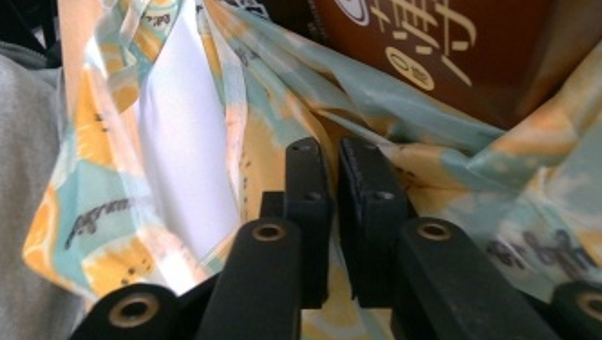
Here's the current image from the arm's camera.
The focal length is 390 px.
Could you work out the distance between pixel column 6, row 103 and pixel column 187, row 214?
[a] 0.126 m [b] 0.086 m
a
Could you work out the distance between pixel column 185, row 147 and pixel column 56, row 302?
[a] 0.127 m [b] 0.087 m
b
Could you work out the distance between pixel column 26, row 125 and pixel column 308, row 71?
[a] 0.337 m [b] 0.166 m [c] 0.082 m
b
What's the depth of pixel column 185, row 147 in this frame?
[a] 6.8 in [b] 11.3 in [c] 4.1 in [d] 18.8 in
a
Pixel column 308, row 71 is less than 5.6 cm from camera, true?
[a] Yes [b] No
b
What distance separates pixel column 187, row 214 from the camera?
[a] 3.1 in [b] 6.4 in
b
